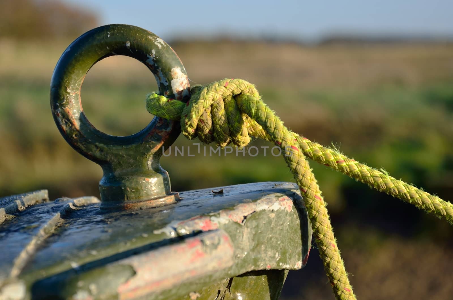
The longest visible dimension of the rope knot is 6.6 cm.
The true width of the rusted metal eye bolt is 7.7 cm.
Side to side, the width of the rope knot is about 3.5 cm.
